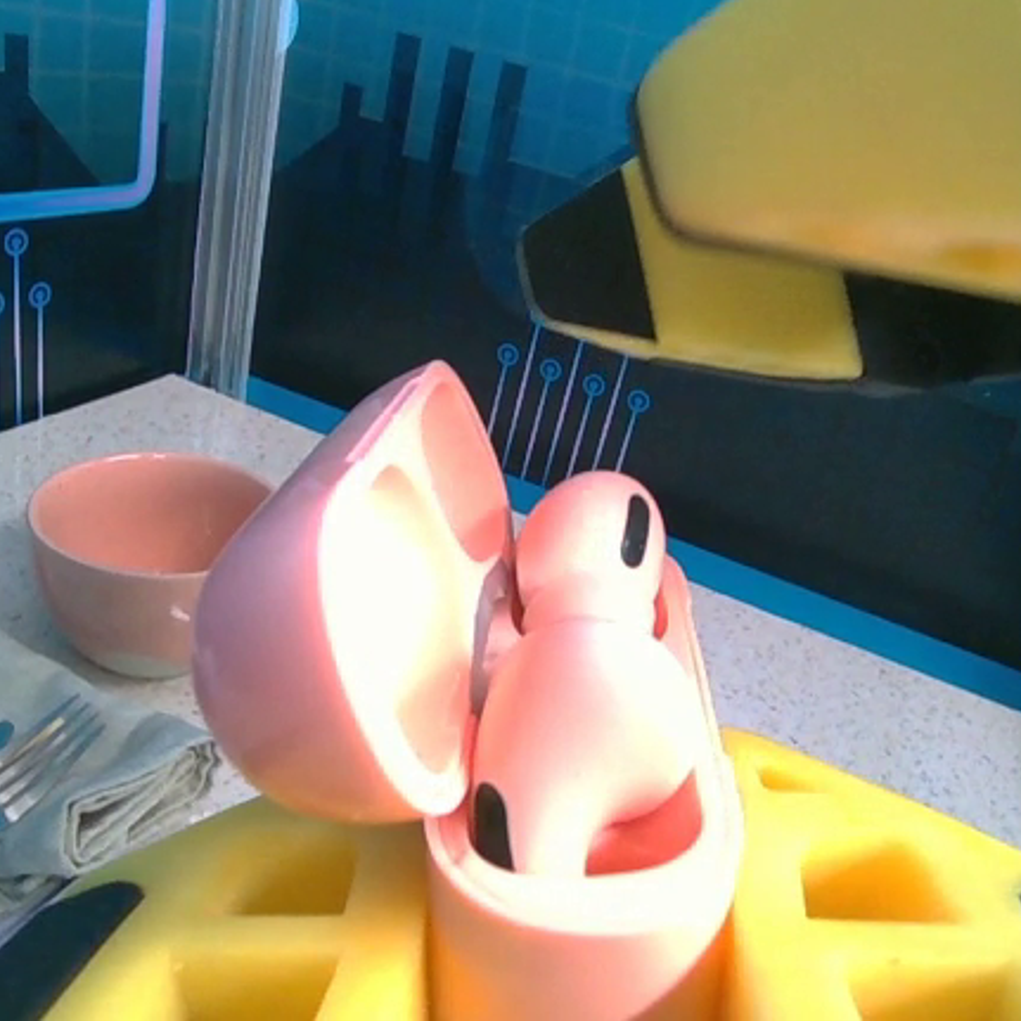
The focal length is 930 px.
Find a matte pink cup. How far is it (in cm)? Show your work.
Location: (129, 529)
Opposite edges: (79, 650), (171, 452)
Span in pixels = √((171 − 79)² + (650 − 452)²) = 218 px
True span ≈ 11.0 cm
Distance = focal length × true span / span in pixels = 930 × 11.0 / 218 = 46.9 cm
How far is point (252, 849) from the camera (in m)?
0.065
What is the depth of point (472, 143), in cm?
68.2
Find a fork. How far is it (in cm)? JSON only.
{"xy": [13, 778], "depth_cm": 34.7}
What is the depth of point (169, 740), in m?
0.358
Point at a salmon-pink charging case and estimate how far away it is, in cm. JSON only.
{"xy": [356, 617], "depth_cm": 5.5}
